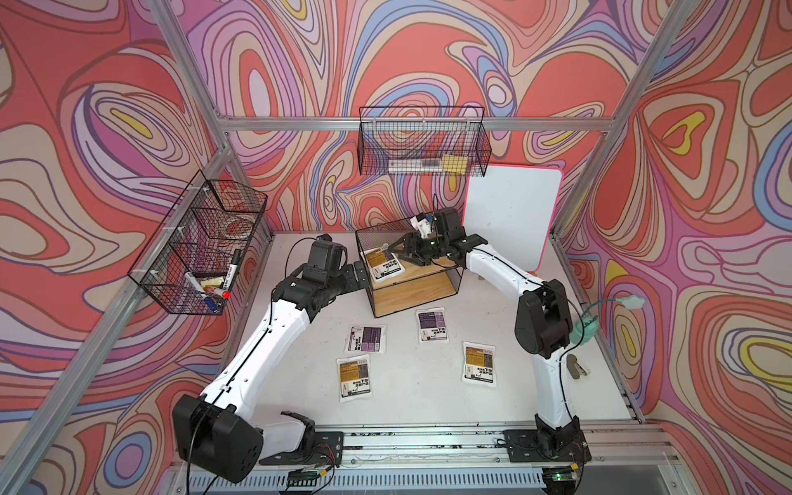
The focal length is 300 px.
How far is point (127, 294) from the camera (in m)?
0.600
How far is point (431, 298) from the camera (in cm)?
102.1
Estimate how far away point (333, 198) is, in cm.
114.8
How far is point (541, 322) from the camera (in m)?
0.557
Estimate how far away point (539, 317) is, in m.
0.554
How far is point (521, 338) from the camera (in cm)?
59.7
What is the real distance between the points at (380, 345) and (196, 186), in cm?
67.2
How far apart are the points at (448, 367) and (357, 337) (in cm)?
28.7
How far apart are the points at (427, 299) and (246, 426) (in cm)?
69.6
